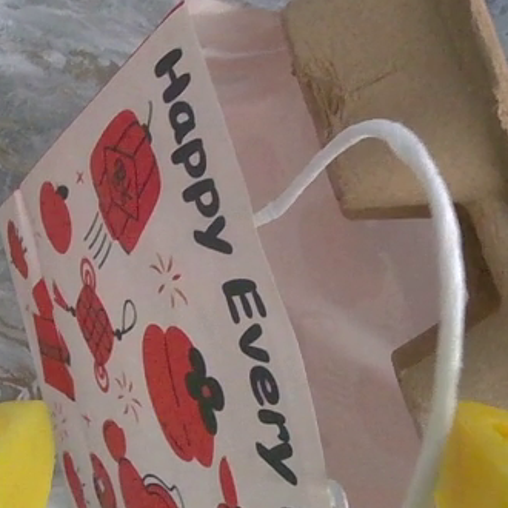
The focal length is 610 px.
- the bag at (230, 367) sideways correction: 3 mm to the left
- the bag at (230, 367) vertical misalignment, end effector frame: 61 mm down
